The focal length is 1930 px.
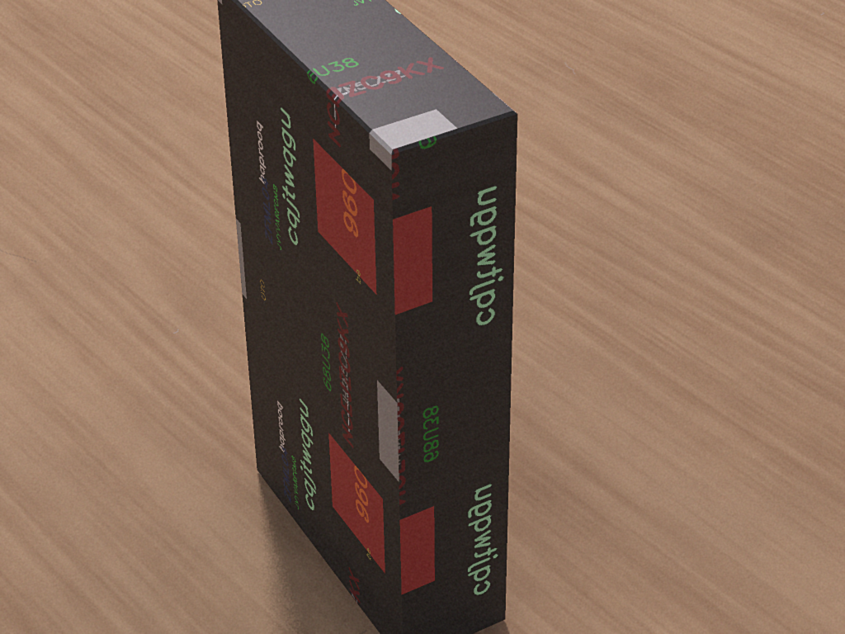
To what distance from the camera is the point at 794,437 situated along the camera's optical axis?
0.64 metres

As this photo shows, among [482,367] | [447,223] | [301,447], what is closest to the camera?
[447,223]

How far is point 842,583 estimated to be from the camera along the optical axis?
58.8 centimetres

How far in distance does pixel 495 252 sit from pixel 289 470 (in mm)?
141

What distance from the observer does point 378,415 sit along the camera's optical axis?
0.52 metres

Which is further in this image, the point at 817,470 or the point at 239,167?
the point at 817,470

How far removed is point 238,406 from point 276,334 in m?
0.09

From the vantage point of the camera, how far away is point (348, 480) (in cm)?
55.3

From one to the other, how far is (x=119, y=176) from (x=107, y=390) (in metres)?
0.13

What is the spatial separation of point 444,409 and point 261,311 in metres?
0.09

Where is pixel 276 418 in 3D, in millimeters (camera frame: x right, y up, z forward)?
(-45, -31, 594)

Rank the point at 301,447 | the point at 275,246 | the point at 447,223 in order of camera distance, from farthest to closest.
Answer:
the point at 301,447
the point at 275,246
the point at 447,223

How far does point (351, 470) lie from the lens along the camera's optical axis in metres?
0.55

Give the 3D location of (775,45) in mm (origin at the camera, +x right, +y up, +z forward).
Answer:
(154, 118, 842)

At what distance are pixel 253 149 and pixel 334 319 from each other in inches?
2.13

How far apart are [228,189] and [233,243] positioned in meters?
0.04

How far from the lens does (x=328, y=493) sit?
0.57 metres

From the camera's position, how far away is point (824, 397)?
656 mm

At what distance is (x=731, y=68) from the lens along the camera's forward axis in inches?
32.54

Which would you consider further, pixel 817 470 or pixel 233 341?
pixel 233 341

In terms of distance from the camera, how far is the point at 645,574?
1.940 feet

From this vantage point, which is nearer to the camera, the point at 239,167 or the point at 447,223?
the point at 447,223

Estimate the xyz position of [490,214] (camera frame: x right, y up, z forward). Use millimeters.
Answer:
(17, 26, 481)
